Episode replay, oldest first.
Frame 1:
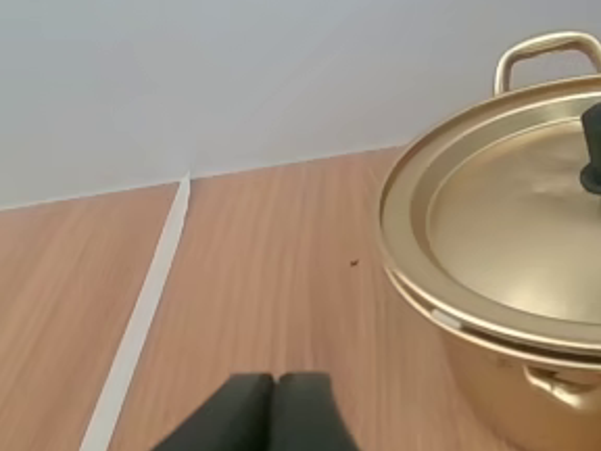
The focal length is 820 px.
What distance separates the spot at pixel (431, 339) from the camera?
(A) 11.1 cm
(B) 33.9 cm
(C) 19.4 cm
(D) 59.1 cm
B
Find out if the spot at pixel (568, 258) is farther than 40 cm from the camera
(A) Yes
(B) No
B
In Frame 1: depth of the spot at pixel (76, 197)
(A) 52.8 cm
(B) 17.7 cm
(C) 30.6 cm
A
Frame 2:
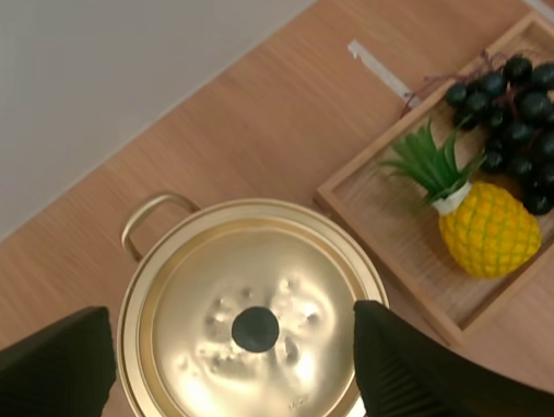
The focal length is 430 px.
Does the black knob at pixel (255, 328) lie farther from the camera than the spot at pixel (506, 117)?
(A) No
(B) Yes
A
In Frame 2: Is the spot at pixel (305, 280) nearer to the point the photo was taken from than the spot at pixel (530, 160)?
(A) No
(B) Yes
B
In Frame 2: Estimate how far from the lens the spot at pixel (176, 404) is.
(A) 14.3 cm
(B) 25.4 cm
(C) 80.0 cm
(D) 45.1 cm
B
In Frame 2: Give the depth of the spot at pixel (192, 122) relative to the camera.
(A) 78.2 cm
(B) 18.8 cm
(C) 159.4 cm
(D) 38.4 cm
D
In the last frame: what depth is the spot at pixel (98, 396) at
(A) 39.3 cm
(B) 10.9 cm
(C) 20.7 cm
B
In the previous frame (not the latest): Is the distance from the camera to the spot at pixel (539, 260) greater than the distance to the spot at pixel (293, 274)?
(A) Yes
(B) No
B
